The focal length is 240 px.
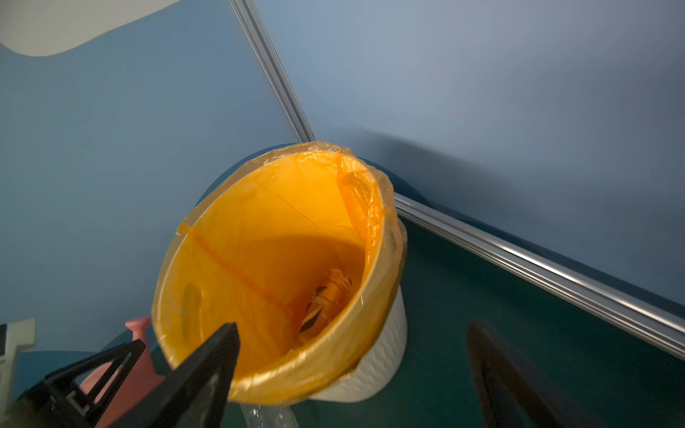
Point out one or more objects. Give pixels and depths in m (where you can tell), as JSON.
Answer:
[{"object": "brown bottle", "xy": [325, 296], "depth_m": 0.408}, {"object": "bin", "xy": [381, 355]}]

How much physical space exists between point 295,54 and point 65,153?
42.1cm

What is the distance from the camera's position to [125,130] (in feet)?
1.370

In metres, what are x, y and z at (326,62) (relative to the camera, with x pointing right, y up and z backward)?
(-0.030, 0.244, -0.450)

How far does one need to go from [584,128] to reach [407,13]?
220 mm

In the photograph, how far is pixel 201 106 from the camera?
47.8 cm

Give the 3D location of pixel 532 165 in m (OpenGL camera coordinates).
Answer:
(0.239, 0.043, -0.302)

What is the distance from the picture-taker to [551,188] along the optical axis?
1.002 feet

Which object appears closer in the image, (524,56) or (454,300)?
(524,56)

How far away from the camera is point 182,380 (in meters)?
0.067

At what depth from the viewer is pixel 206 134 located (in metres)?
0.501

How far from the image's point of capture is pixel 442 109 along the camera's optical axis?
343 mm

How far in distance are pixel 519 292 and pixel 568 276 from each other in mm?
76

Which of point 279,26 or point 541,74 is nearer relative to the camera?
point 541,74

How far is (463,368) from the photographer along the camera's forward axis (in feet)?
1.172

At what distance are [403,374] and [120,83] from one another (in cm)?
63.3

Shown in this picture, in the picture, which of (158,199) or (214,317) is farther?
(158,199)

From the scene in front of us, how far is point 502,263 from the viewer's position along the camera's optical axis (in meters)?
0.390
